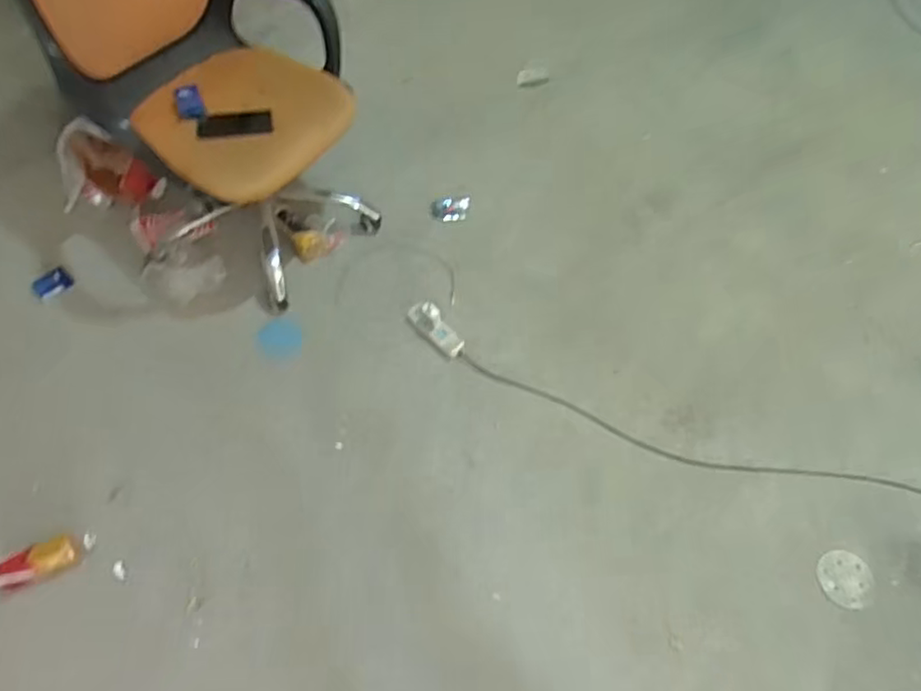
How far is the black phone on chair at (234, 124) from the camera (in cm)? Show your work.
Edges: (196, 128), (272, 121)
Physical size ~ 17.4 cm
Size in the image = sqrt((272 - 196)**2 + (128 - 121)**2) = 76 px
Focal length ~ 640 px
Distance from the camera = focal length * physical size / size in the image = 640 * 17.4 / 76 = 146.5 cm
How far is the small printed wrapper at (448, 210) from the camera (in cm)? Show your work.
Edges: (430, 210), (469, 208)
Physical size ~ 11.0 cm
Size in the image = sqrt((469 - 430)**2 + (210 - 208)**2) = 39 px
Distance from the camera = focal length * physical size / size in the image = 640 * 11.0 / 39 = 180.5 cm
